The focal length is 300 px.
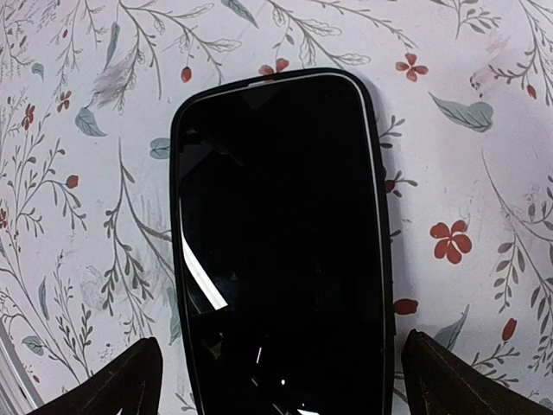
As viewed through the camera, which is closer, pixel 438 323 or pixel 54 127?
pixel 438 323

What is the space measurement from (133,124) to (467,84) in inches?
5.80

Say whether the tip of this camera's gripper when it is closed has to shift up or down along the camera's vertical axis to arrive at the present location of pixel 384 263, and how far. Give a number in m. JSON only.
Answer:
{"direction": "up", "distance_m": 0.034}

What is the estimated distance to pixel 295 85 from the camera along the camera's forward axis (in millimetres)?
100

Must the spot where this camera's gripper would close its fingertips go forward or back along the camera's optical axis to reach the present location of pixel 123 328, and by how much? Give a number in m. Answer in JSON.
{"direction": "forward", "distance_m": 0.027}

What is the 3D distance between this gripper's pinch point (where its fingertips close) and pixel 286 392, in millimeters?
19

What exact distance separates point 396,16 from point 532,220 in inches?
3.98

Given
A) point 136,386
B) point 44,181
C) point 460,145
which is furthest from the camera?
point 44,181

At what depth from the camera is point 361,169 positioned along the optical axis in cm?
9.4

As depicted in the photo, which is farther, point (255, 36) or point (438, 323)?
point (255, 36)

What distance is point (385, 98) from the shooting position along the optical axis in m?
0.10

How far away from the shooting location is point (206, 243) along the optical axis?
106 mm

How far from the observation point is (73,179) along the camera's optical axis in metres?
0.13

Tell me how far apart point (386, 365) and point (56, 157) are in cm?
19.3

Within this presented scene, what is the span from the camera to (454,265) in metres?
0.09

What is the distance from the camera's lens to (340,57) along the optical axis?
0.10 metres

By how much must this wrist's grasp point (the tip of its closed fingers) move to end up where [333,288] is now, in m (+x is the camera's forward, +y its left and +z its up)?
(0.001, -0.017, 0.025)

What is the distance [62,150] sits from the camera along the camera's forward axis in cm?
13.6

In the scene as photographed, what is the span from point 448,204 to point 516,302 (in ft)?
0.17

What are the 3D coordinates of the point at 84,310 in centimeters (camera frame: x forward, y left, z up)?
(12.7, 10.4, -5.6)

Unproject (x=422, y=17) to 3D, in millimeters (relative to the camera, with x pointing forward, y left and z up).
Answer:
(99, -62, 81)

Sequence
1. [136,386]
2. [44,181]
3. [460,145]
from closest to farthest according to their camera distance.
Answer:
[136,386]
[460,145]
[44,181]

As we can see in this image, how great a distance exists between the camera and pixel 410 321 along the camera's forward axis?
95mm

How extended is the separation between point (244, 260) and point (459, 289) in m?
0.08

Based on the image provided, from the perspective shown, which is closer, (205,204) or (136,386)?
(136,386)

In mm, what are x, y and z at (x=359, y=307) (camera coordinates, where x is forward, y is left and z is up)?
(92, -27, -34)
